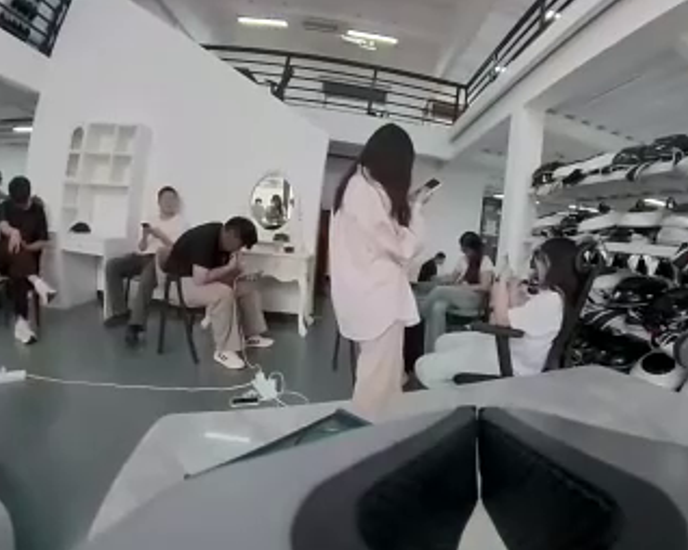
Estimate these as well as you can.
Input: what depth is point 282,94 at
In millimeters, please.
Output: 5564 mm.
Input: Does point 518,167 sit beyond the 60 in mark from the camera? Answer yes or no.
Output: Yes.
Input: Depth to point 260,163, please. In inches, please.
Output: 146.7 in.
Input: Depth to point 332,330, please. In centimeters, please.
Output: 365.5 cm.
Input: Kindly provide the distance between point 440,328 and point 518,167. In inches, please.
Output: 64.5 in.
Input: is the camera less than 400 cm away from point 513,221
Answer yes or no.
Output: Yes.
